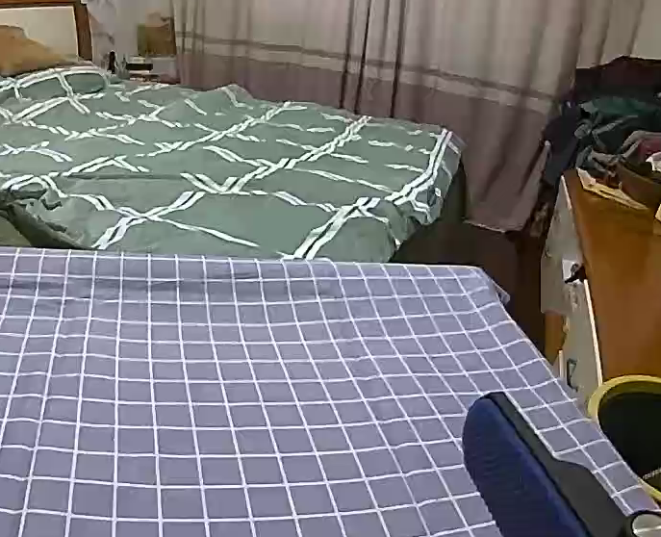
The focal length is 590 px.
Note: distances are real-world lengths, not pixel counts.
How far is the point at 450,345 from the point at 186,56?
10.974 feet

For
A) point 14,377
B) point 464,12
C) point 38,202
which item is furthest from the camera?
point 464,12

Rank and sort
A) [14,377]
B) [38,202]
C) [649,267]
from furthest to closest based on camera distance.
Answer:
[649,267] > [38,202] > [14,377]

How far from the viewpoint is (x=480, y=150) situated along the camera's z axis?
3.093 metres

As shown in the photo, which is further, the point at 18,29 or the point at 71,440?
the point at 18,29

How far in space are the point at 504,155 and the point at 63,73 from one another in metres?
2.254

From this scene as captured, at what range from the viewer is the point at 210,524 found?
0.316 m

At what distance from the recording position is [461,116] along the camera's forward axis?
3.077 meters

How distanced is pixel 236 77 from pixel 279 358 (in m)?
3.184

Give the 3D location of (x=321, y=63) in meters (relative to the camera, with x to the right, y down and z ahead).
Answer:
(-0.024, -1.159, 3.227)

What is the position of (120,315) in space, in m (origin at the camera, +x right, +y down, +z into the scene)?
(-0.183, 0.042, 0.497)

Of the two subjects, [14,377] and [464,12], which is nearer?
[14,377]

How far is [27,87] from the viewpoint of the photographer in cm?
208.0

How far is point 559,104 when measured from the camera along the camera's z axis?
2903mm

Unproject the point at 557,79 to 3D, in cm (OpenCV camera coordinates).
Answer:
(123.7, -96.5, 286.8)

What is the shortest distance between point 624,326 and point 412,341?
28.39 inches

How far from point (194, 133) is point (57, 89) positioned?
0.819 meters

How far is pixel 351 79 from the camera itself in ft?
10.534

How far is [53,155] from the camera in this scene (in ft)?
4.779

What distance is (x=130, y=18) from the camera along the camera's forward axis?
333.2 centimetres

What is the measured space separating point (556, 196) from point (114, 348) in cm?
214.4

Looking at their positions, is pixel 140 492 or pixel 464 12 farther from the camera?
pixel 464 12

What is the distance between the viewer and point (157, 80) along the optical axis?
3.327 meters
